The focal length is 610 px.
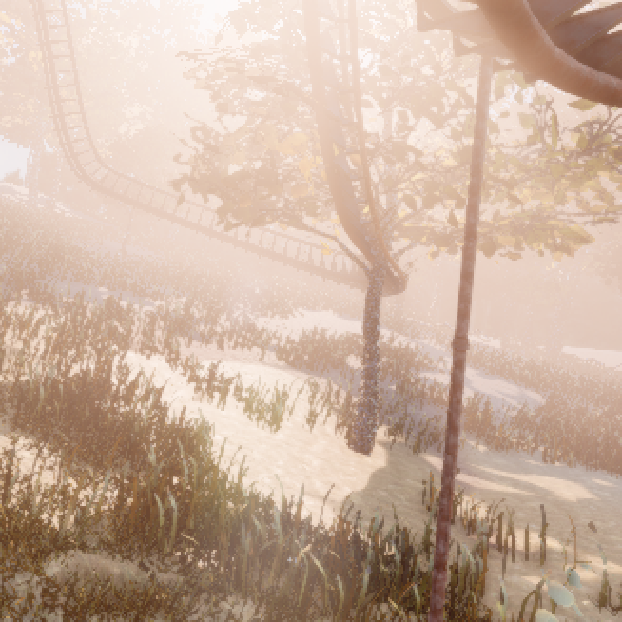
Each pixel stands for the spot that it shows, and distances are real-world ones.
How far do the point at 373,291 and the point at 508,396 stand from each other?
2069cm

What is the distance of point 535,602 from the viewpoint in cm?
1237

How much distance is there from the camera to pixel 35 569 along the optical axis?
931cm

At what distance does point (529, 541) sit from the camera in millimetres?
17533

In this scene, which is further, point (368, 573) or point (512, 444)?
point (512, 444)

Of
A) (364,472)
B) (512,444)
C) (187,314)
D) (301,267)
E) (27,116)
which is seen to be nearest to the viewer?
(364,472)

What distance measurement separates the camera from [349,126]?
16.9m

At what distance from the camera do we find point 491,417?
1187 inches

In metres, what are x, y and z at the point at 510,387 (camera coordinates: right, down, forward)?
(12.49, 4.44, 42.13)

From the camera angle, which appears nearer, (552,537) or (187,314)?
(552,537)

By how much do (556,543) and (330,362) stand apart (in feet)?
52.2

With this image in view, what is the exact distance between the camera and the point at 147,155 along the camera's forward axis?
1970 inches

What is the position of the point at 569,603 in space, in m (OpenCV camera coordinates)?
(3.37, 3.79, 9.36)

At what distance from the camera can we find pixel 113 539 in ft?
38.4

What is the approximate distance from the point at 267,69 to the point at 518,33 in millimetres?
14655

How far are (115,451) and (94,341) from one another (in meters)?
7.68

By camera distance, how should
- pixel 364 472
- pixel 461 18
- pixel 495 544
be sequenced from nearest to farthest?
pixel 461 18 → pixel 495 544 → pixel 364 472

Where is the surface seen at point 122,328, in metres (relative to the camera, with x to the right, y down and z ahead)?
(-8.31, 0.64, 26.24)

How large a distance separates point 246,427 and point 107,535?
878 cm

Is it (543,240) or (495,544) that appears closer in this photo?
(495,544)

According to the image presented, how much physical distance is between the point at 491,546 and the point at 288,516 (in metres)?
5.62

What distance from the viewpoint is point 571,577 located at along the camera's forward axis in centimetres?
999

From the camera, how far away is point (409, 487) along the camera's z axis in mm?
19853
